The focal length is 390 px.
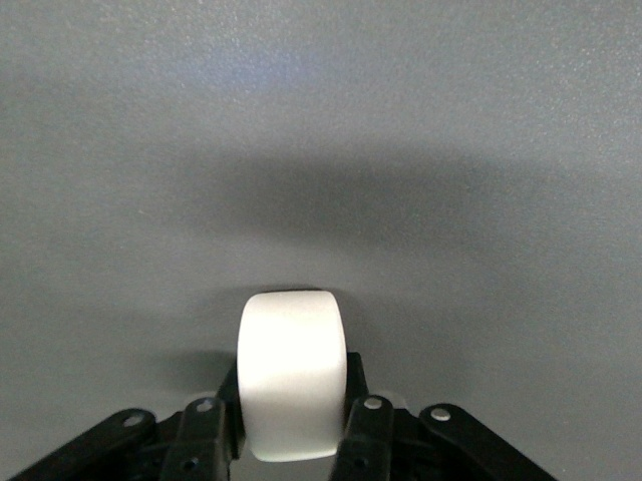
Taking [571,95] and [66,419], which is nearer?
[571,95]

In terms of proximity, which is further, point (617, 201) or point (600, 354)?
point (600, 354)

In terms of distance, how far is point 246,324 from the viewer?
130 mm

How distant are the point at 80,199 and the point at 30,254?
0.098 feet

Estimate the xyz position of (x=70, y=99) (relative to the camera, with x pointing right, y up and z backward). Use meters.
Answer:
(-0.081, 0.046, -0.123)

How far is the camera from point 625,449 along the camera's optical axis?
18.7 centimetres

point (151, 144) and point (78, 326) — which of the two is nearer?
point (151, 144)

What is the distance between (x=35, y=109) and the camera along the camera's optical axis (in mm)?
123

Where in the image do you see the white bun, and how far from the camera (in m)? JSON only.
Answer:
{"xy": [289, 371], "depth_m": 0.123}

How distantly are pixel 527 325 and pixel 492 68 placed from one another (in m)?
0.10

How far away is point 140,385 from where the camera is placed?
0.532 ft

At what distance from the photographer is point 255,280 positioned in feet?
0.48

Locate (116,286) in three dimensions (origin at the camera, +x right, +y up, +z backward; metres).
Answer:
(-0.078, -0.016, -0.146)

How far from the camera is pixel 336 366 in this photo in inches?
4.92

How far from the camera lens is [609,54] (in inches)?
4.91

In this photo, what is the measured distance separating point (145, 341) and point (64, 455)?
0.196 ft

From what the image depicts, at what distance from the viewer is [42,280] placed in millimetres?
144

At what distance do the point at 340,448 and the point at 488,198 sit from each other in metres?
0.10
